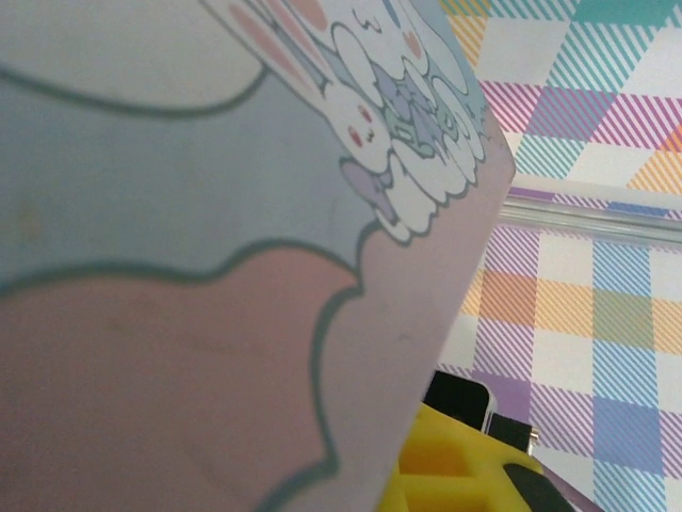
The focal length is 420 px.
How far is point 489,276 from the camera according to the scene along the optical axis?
72.1 centimetres

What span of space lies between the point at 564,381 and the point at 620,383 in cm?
8.3

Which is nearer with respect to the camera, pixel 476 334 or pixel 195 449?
pixel 195 449

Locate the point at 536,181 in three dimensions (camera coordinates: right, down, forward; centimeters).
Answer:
(34.0, -12.7, 70.1)

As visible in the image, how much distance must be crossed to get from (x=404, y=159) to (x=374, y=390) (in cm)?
4.8

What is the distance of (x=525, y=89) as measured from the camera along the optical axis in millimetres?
537

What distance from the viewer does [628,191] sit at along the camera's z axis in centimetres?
67.0

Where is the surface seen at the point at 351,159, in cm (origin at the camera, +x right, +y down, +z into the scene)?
(0.3, -1.7, 7.4)

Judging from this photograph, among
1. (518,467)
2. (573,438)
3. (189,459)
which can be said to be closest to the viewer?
(189,459)

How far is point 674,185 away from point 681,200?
0.046 meters

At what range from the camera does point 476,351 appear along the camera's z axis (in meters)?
0.669

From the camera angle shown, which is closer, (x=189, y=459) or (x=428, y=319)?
(x=189, y=459)

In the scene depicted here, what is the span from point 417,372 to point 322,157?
0.130 ft

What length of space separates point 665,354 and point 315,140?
2.591ft

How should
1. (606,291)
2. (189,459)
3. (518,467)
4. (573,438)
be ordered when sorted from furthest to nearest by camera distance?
(606,291) > (573,438) > (518,467) > (189,459)

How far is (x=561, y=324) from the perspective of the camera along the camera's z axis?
675mm

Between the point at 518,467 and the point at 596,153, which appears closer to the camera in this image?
the point at 518,467

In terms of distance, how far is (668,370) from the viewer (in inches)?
24.89

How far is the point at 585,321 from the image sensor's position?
67.4 centimetres

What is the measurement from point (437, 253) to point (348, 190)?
26 mm

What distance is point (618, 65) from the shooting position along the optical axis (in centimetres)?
48.0

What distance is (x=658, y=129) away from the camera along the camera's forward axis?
54.8 centimetres

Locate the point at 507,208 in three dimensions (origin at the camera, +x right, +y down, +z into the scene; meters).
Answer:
(0.310, -0.087, 0.747)
